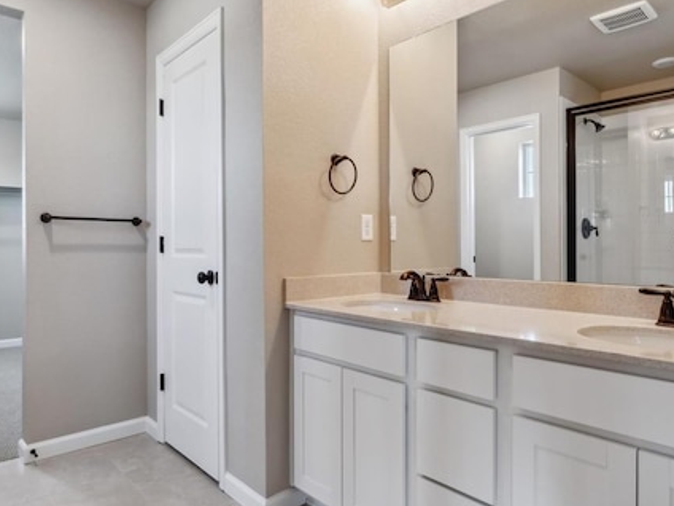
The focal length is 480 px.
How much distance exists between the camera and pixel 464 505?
55.2 inches

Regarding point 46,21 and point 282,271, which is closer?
point 282,271

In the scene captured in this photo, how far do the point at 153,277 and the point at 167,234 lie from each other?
1.04 ft

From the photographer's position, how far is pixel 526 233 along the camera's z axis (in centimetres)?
188

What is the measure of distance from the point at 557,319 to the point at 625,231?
1.25 ft

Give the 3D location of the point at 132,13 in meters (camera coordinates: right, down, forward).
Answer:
(-1.21, -1.42, 2.82)

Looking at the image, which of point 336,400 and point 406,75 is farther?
point 406,75

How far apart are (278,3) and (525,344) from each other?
1.61 meters

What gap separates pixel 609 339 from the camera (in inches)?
57.6

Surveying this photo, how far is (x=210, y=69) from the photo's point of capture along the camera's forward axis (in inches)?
88.3

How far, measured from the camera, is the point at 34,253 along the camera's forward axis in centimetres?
247

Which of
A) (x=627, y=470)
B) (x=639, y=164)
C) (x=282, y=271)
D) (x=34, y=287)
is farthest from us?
(x=34, y=287)

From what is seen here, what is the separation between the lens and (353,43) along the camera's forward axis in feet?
7.37

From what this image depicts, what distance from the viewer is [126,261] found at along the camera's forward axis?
2.82 meters

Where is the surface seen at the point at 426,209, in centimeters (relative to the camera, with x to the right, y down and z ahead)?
(42, -20, 224)

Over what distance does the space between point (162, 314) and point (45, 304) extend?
586 mm

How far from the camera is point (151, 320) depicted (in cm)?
283

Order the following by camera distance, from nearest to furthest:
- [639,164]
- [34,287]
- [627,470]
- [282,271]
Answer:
[627,470]
[639,164]
[282,271]
[34,287]

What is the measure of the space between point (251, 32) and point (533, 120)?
3.90ft

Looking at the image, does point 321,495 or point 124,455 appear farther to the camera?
point 124,455

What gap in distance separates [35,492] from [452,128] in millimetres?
2475

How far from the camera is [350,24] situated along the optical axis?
2231mm

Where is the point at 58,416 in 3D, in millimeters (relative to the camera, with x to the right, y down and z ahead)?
(-1483, 865, 2560)
